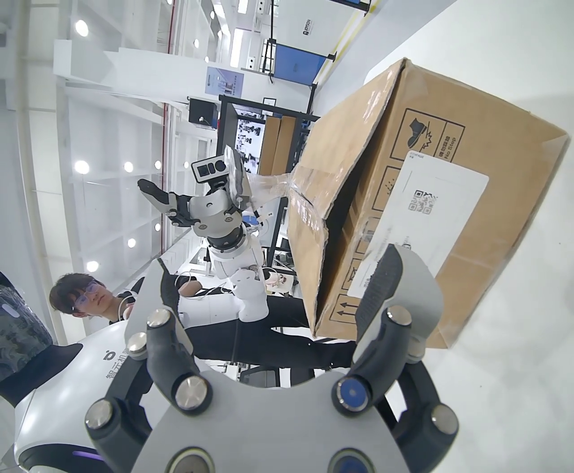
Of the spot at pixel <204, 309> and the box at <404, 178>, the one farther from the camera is the spot at pixel <204, 309>.
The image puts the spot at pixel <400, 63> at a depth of one hundred thirty-three millimetres.
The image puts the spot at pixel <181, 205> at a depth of two hundred eighty-five millimetres.
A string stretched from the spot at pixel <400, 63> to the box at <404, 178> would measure seventy-nine millimetres.
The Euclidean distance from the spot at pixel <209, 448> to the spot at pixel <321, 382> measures thirty-two millimetres.
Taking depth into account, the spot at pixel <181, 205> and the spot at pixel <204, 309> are three hundred seventy-eight millimetres apart.
